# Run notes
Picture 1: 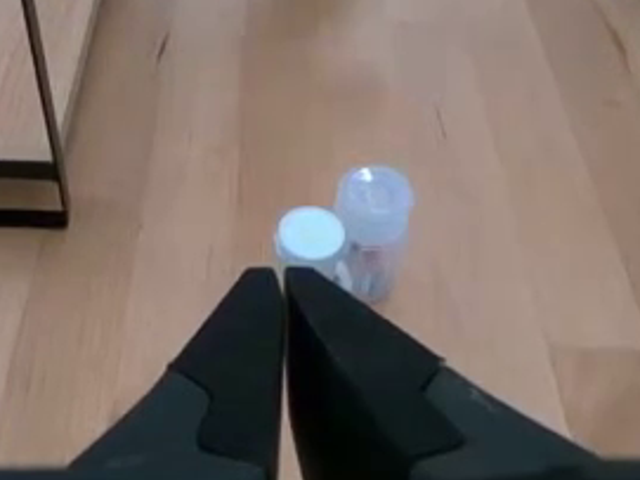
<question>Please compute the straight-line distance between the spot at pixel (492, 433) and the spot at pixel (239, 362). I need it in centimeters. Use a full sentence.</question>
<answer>The 3D distance between the spot at pixel (492, 433) and the spot at pixel (239, 362) comes to 2.5 cm.</answer>
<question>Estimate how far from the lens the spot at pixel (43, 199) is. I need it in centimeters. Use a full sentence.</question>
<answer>The range from the camera to the spot at pixel (43, 199) is 37.1 cm.</answer>
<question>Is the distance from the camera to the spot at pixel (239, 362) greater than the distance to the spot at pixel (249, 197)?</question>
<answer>no</answer>
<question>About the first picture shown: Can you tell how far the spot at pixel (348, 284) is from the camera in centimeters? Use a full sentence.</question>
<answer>From where the picture was taken, the spot at pixel (348, 284) is about 36.0 cm away.</answer>
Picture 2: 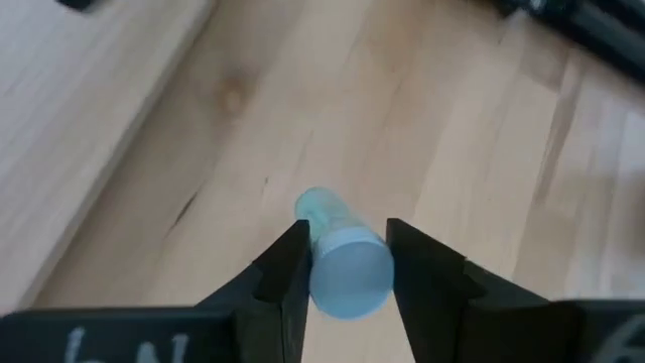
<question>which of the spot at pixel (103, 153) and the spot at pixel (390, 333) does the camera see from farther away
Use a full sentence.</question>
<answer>Of the spot at pixel (103, 153) and the spot at pixel (390, 333), the more remote from the camera is the spot at pixel (390, 333).</answer>
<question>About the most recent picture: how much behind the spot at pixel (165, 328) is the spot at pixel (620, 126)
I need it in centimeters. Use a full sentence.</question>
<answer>With the spot at pixel (165, 328) set to zero depth, the spot at pixel (620, 126) sits at 27.7 cm.</answer>
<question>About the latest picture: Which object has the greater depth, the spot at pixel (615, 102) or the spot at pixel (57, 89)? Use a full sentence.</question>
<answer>Between the spot at pixel (615, 102) and the spot at pixel (57, 89), the one lying at greater depth is the spot at pixel (615, 102).</answer>
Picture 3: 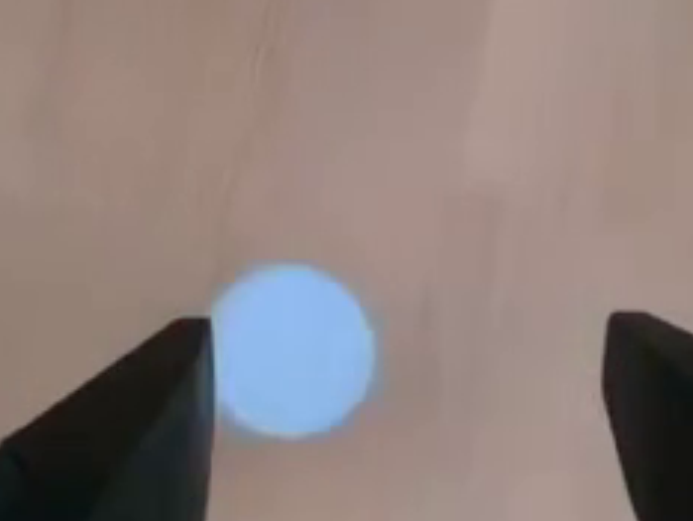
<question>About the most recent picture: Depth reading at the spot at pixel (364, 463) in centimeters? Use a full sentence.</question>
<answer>The spot at pixel (364, 463) appears at a camera distance of 21.3 cm.</answer>
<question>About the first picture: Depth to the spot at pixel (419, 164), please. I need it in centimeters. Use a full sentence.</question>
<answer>Seen from the camera, the spot at pixel (419, 164) lies at a depth of 42.2 cm.</answer>
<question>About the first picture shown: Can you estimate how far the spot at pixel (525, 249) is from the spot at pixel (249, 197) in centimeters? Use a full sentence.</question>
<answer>The actual distance between the spot at pixel (249, 197) and the spot at pixel (525, 249) is close to 13.9 cm.</answer>
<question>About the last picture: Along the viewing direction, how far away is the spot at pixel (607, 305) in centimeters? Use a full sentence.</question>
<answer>The camera is separated from the spot at pixel (607, 305) by 22.5 cm.</answer>
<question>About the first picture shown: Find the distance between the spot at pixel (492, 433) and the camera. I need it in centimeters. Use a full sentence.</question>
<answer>From the lens, the spot at pixel (492, 433) is about 6.5 cm away.</answer>
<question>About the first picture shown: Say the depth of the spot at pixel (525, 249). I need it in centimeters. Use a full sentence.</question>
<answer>The z-distance from the camera to the spot at pixel (525, 249) is 39.3 cm.</answer>
